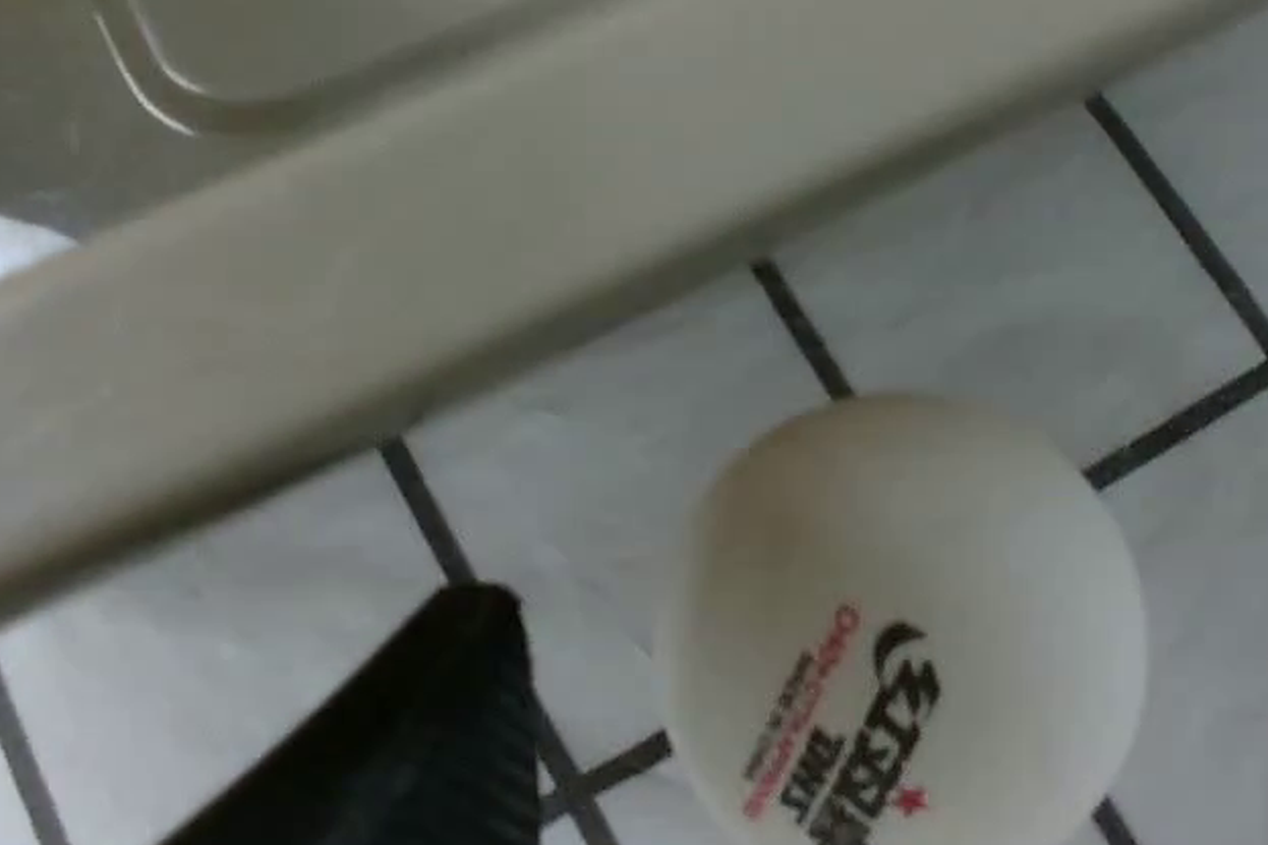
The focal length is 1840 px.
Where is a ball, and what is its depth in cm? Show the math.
Location: (900, 648)
Edge pixels: (656, 649), (1144, 649)
Apparent span = 1144 − 656 = 488 px
Real span ≈ 3.7 cm
Distance from the camera = focal length × real span ÷ apparent span = 1840 × 3.7 ÷ 488 = 14.0 cm
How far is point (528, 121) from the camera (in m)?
0.08
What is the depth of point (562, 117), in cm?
8.4
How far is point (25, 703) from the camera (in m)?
0.16
